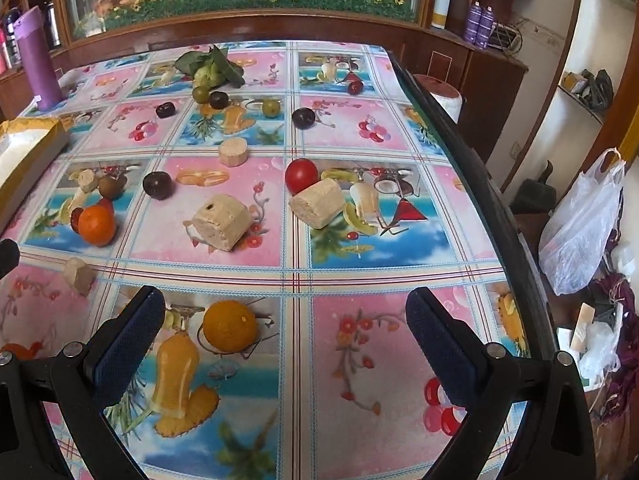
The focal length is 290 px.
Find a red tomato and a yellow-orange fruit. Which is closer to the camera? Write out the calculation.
Red tomato: pixel (301, 174), depth ≈ 24.1 cm
Yellow-orange fruit: pixel (231, 326), depth ≈ 15.5 cm
Depths: 15.5 < 24.1
Answer: yellow-orange fruit
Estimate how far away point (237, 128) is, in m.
0.334
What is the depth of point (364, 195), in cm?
25.9
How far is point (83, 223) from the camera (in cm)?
19.7
